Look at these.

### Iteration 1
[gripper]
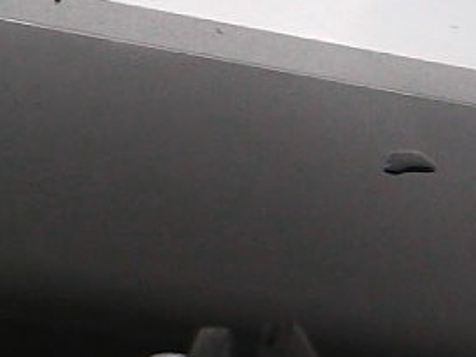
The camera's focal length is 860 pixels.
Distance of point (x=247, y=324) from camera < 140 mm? No

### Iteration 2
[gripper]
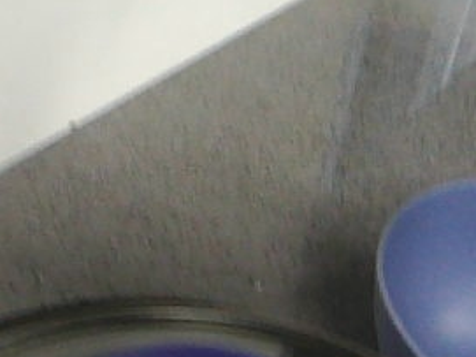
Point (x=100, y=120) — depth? 520 mm
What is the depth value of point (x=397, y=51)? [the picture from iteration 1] 580 mm
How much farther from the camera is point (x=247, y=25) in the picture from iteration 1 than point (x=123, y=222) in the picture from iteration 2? 116 mm
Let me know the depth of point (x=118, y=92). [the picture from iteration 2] 540 mm
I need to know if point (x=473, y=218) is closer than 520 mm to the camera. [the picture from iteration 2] Yes
